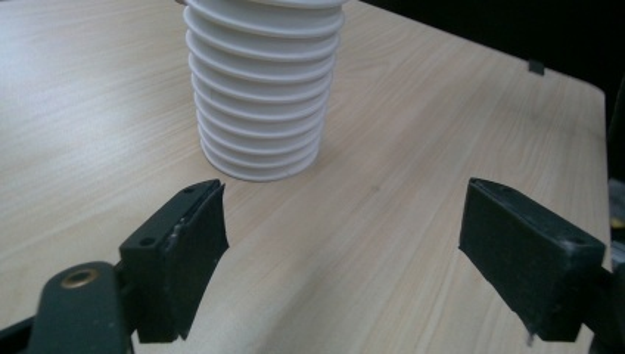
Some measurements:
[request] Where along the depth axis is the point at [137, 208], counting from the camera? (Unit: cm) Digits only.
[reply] 18.4
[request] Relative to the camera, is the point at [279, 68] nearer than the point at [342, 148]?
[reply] Yes.
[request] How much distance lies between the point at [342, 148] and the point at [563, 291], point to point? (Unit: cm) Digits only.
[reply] 19.4
